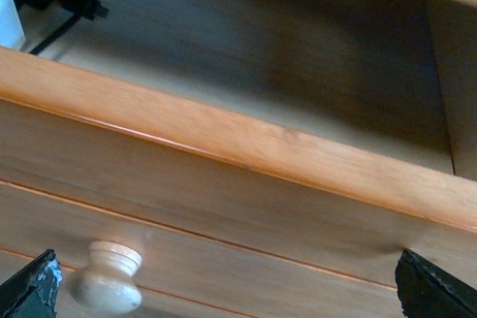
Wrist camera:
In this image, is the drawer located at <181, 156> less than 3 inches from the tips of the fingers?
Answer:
yes
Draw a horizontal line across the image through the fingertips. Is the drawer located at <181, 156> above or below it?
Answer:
above
